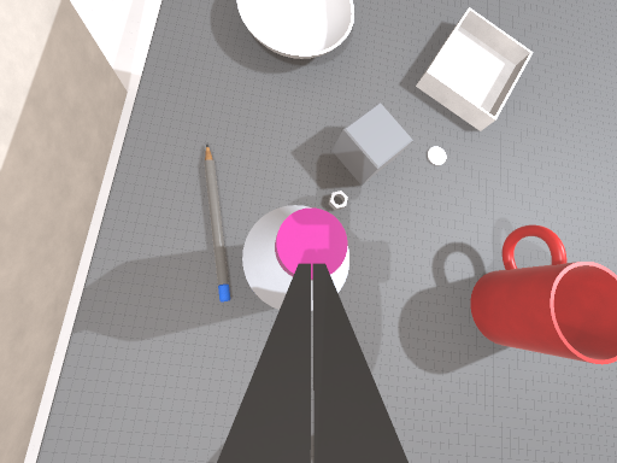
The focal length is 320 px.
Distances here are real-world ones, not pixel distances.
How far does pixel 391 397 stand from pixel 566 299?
183 mm

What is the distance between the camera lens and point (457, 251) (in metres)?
0.328

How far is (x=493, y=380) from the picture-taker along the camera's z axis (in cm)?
30.8

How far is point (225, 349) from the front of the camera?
276mm

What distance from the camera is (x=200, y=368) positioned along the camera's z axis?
0.270 meters

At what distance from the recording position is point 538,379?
12.40 inches

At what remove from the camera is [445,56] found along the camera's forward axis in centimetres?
37.0

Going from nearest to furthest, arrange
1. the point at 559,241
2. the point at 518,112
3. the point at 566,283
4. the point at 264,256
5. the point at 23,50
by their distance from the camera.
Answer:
the point at 264,256 < the point at 559,241 < the point at 566,283 < the point at 518,112 < the point at 23,50

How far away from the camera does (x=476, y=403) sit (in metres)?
0.301

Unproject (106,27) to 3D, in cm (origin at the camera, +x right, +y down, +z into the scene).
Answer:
(-64.8, -65.5, 103.5)

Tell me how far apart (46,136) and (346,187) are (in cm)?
71.6

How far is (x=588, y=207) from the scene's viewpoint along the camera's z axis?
1.195 feet

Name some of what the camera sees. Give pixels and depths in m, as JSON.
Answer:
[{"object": "nut", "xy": [340, 195], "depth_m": 0.315}, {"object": "pen", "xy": [216, 227], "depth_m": 0.286}, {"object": "block", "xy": [370, 142], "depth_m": 0.284}, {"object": "coin", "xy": [436, 156], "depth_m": 0.344}, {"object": "tray", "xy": [475, 70], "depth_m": 0.373}, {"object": "mug", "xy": [529, 304], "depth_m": 0.250}]

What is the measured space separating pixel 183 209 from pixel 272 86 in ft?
0.509

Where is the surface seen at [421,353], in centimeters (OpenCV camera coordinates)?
(10.5, 11.4, 30.2)

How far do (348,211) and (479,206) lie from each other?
0.470 ft

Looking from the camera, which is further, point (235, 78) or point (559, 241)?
point (235, 78)

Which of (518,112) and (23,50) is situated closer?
(518,112)
